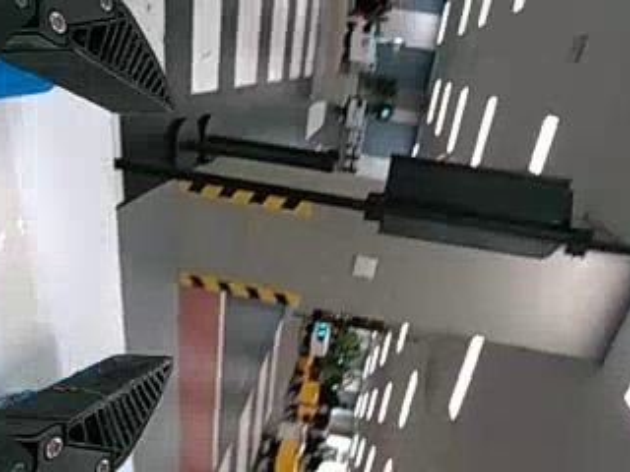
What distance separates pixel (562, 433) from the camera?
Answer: 281.6 cm
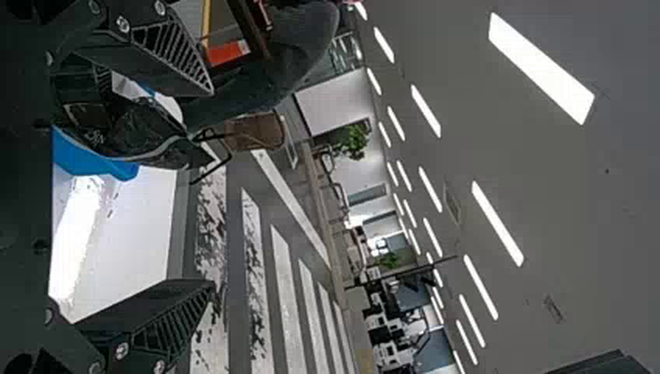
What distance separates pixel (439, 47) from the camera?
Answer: 462.4 cm
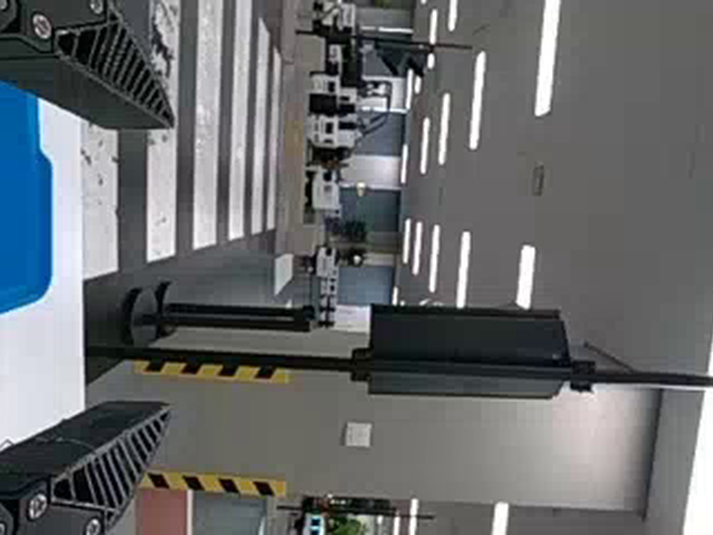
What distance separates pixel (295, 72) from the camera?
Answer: 694.1 cm
